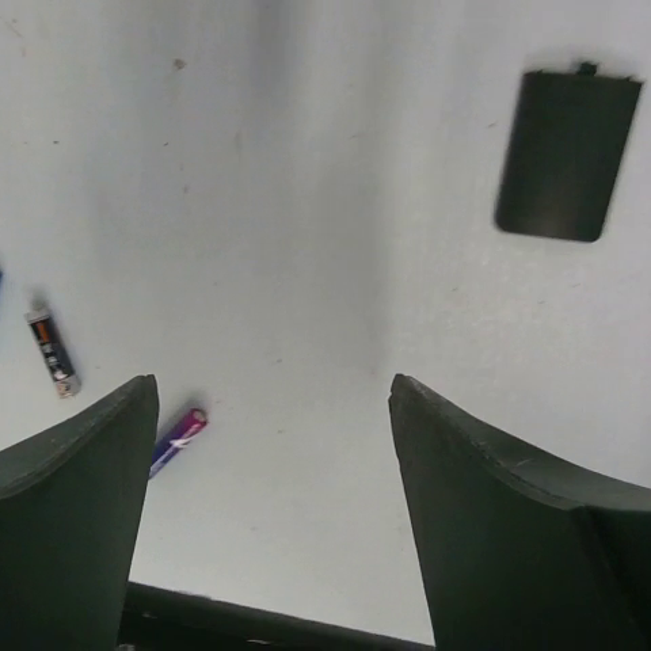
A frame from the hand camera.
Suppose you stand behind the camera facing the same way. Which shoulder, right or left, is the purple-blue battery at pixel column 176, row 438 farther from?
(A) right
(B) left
A
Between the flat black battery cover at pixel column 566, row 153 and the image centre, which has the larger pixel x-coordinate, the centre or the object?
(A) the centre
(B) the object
B
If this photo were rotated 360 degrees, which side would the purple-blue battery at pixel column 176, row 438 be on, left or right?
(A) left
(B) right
A
